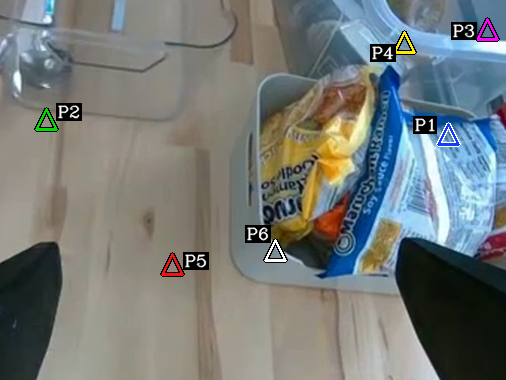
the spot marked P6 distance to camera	31 cm
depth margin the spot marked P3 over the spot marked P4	13 cm
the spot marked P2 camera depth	36 cm
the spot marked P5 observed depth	35 cm
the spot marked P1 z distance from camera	35 cm
